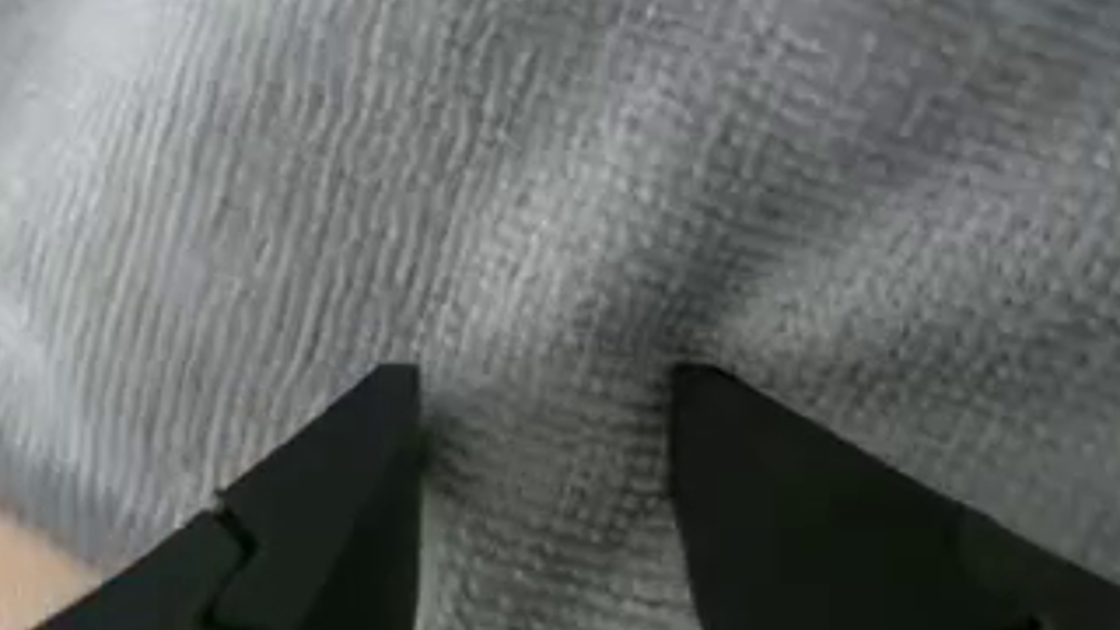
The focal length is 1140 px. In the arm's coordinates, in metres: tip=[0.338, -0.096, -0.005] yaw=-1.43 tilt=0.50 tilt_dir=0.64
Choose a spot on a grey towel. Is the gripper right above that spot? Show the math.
Grey towel: at (551, 334)
Spot straight below the gripper: (551, 416)
Offset right in the image ≈ 0.001 m
Offset up in the image ≈ 0.008 m
Image right, in the arm's axes = (cos(yaw), sin(yaw)) = (cos(-1.43), sin(-1.43)) = (0.140, -0.990)
Image up, in the arm's axes = (-sin(yaw), cos(yaw)) = (0.990, 0.140)
Move = offset right * image right + offset up * image up = 0.001 * (0.140, -0.990) + 0.008 * (0.990, 0.140) = (0.008, 0.000) m
Target = tip + move = (0.338, -0.096) + (0.008, 0.000) = (0.346, -0.096) m
Length of the move = sqrt(0.008^2 + 0.000^2) = 0.008 m
Lined up (within 0.02 m)? 0.008 < 0.02, so yes
